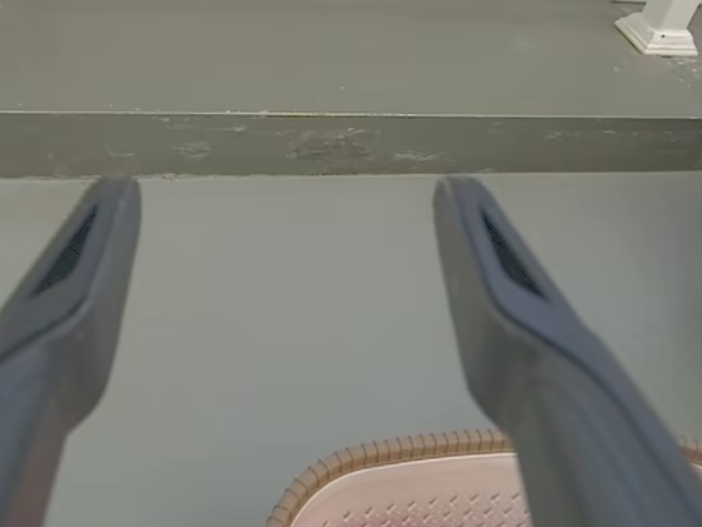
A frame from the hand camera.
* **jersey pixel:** Not in this picture
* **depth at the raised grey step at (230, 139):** 26.2 inches
